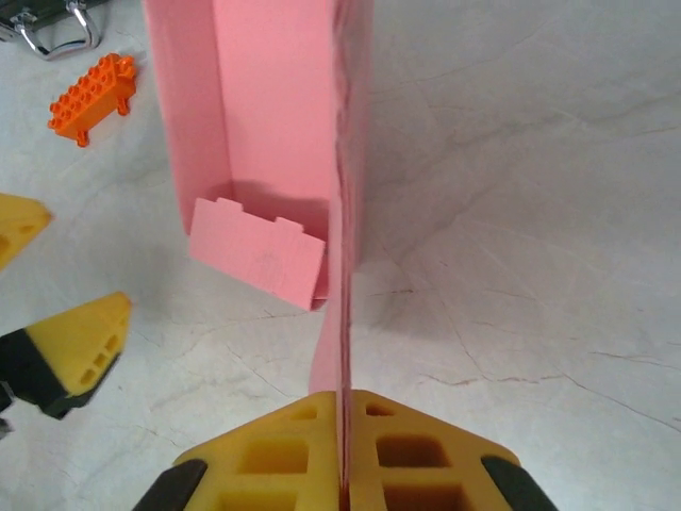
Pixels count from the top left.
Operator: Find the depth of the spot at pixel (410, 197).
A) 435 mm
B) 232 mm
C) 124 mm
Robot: B)
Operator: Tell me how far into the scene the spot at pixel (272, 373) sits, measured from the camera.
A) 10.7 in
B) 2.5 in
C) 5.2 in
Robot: A)
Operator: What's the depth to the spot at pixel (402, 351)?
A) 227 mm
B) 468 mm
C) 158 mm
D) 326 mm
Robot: A)
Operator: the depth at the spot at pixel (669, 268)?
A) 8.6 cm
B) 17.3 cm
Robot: B)
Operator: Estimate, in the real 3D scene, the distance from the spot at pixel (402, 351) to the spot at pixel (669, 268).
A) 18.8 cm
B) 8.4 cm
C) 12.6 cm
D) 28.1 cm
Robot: C)
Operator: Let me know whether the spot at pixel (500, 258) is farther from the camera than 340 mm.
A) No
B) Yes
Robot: A)
